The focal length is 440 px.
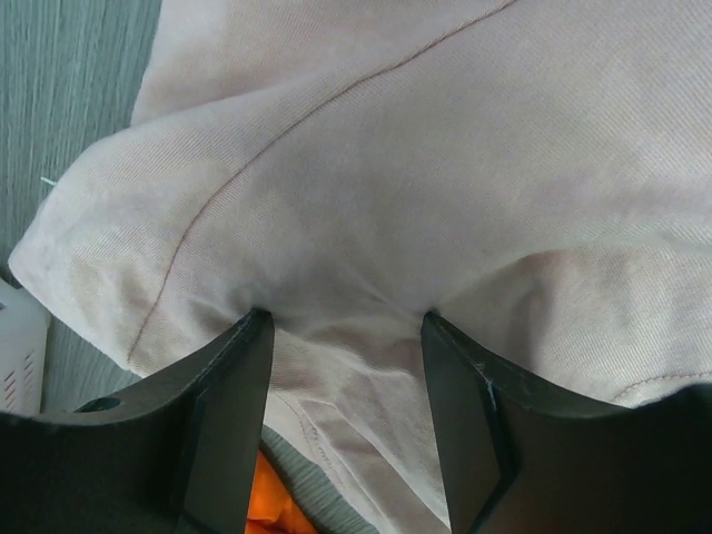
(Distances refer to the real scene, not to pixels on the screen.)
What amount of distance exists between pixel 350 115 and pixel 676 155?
0.256 feet

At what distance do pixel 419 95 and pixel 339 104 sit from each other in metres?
0.022

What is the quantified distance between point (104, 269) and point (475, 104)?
131 millimetres

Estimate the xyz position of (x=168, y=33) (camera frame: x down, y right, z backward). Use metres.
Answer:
(-0.070, -0.056, -0.129)

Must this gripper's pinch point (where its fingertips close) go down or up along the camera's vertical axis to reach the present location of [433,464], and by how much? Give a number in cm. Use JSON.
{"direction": "down", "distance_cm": 5.1}

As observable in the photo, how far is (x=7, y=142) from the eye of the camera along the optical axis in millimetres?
192

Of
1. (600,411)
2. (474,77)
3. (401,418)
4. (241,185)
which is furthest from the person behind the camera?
(401,418)

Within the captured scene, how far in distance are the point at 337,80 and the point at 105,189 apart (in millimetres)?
84

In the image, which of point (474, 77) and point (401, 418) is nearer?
point (474, 77)

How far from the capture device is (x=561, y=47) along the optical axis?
0.323 feet

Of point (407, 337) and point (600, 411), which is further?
point (407, 337)

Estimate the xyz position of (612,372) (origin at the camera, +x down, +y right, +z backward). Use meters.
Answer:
(0.029, 0.073, -0.123)

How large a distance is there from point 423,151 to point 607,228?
2.00 inches

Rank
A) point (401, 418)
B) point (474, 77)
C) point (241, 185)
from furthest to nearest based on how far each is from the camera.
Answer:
point (401, 418)
point (241, 185)
point (474, 77)

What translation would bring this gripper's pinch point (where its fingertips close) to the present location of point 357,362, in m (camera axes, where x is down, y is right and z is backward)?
(0.013, 0.004, 0.000)

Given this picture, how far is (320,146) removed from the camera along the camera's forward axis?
0.123m

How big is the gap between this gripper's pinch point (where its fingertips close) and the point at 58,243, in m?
0.105

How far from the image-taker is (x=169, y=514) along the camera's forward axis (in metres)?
0.071

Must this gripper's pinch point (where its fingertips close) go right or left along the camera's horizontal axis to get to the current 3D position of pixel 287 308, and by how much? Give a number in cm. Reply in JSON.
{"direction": "left", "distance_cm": 2.0}

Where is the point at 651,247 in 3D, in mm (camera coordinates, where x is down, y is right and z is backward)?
(-6, 75, -110)

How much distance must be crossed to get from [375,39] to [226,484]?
0.112 metres

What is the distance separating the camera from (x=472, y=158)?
11.3 cm

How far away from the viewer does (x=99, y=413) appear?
65 millimetres

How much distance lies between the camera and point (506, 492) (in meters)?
0.071

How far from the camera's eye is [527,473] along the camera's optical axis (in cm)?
6.3

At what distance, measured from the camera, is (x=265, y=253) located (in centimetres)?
13.9

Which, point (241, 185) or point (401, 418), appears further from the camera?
point (401, 418)
